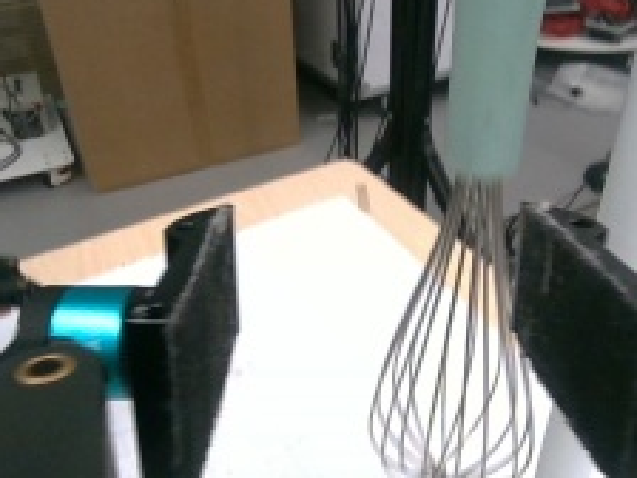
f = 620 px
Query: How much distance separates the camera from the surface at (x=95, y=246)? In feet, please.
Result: 2.3
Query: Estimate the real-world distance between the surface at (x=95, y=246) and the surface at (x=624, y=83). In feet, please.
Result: 8.1
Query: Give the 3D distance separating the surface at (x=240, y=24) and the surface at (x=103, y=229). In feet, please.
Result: 2.5
